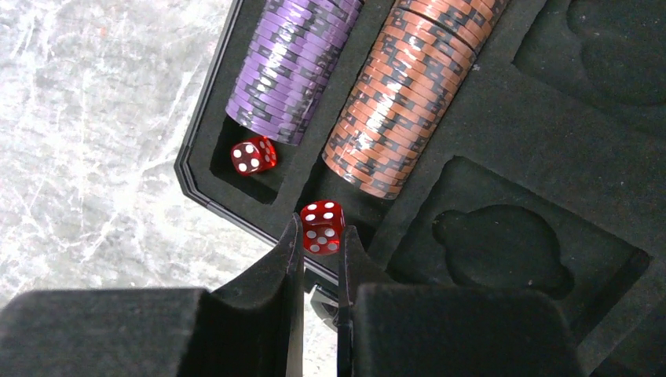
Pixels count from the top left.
How far ahead of the fingertips is the small red die seen at [254, 155], measured along the gripper's pointing direction (cm)? Reply in plain English.
=> I'd say 4.2 centimeters.
Is the slotted tray seen at [503, 141] less than 4.5 centimeters away from the gripper tips or not? (yes/no)
=> No
am I lined up on the small red die seen at [254, 155] to within 2 centimeters
(yes/no)
=> No
